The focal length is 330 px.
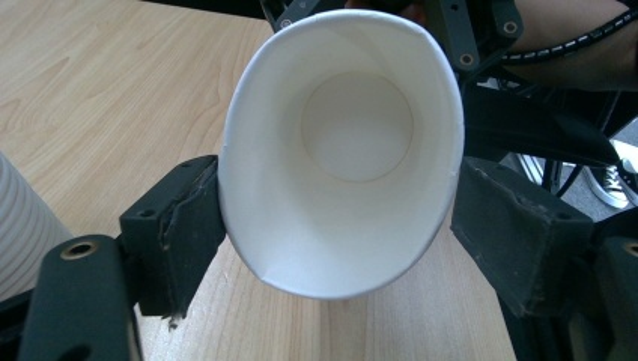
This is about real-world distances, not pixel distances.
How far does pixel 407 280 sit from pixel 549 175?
1207 mm

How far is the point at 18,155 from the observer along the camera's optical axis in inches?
9.27

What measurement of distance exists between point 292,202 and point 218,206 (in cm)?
2.6

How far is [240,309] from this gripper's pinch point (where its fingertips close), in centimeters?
11.7

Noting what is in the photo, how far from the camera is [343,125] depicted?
110 mm

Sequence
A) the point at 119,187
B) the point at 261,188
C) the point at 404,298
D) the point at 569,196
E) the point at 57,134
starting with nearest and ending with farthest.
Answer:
the point at 261,188
the point at 404,298
the point at 119,187
the point at 57,134
the point at 569,196

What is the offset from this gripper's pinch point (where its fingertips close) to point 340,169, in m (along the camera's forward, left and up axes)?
(0.004, 0.002, 0.006)

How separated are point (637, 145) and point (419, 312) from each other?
1.631 metres

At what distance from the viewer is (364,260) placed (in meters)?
0.094

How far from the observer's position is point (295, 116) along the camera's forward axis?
0.105m

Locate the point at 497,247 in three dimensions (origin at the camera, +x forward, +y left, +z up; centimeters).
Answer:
(7.3, -4.0, -1.5)

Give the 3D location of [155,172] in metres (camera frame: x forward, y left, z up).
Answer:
(0.242, 0.122, 0.006)

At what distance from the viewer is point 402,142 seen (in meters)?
0.109

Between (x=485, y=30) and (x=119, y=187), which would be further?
(x=119, y=187)

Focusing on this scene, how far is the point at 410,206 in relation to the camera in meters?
0.096

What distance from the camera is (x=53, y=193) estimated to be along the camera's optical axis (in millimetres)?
219

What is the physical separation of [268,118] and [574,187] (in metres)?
1.435

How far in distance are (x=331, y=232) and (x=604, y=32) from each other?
0.281 m

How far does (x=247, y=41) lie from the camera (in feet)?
1.281

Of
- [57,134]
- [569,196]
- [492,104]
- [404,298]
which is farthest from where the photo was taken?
[569,196]

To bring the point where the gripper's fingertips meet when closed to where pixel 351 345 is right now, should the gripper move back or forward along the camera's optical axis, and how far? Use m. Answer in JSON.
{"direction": "forward", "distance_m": 0.070}

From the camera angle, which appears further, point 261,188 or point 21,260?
point 21,260

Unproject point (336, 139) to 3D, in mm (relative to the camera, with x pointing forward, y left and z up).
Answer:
(111, -6, 14)

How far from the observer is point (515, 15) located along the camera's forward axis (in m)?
0.128

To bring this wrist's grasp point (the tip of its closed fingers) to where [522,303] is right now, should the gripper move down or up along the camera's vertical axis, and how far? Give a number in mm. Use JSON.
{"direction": "down", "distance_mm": 23}

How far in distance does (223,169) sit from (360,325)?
0.145m

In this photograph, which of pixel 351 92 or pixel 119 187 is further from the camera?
pixel 119 187
